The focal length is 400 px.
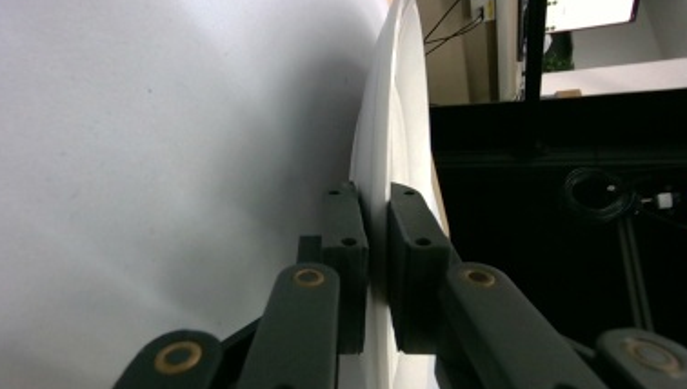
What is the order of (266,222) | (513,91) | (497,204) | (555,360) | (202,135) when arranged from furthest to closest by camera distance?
(513,91)
(497,204)
(266,222)
(202,135)
(555,360)

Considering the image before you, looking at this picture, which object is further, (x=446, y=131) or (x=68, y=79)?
(x=446, y=131)

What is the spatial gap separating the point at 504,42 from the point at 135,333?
150.6 cm

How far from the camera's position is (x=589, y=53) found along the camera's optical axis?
340.2 cm

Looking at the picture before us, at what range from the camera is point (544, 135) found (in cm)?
123.7

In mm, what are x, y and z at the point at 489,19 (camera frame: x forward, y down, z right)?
(1344, -600, 499)

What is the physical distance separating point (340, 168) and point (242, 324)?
3.44 inches

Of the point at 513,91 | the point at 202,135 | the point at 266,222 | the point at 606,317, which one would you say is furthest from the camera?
the point at 513,91

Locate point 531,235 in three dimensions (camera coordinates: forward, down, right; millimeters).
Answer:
(1229, 126, 581)

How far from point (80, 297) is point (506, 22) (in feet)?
4.770

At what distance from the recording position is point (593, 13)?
59.70 inches

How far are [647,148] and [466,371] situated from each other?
1395 mm

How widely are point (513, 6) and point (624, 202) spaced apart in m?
0.662

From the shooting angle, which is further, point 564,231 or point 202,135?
point 564,231

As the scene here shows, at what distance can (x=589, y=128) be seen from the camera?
3.889ft

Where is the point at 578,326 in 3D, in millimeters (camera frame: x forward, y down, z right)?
(1083, 358, 640)

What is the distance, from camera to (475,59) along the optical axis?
1.476 meters

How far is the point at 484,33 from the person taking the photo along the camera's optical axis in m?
1.389

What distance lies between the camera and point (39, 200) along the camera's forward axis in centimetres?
6.0

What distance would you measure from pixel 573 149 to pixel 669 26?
3126 millimetres

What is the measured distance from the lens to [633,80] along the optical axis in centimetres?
232.9

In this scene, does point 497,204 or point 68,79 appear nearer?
point 68,79

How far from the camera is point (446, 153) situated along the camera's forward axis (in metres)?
1.379
